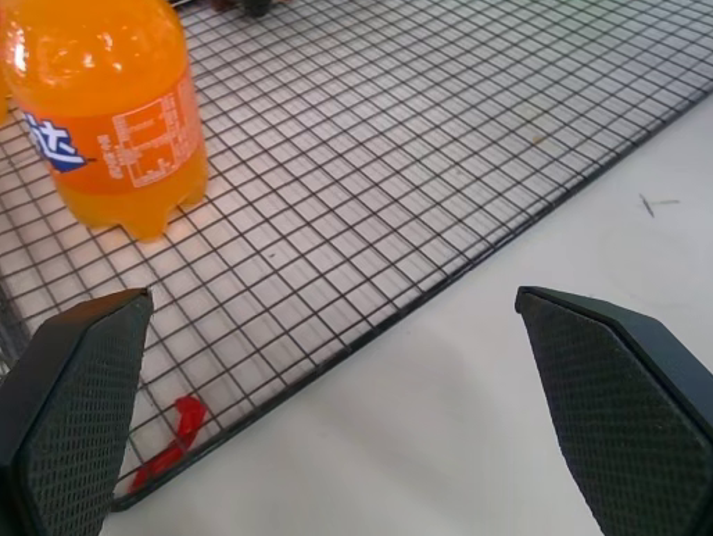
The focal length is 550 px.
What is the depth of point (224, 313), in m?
0.21
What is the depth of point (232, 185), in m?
0.25
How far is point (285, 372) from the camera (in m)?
0.19
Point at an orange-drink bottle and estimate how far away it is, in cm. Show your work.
Position in the image: (93, 54)
Opposite edges: (13, 91), (179, 25)
Span in pixels = sqrt((179 - 13)^2 + (91 - 25)^2) = 179 px
Physical span ≈ 6.0 cm
Distance from the camera = focal length * physical span / span in pixels = 550 * 6.0 / 179 = 18.4 cm
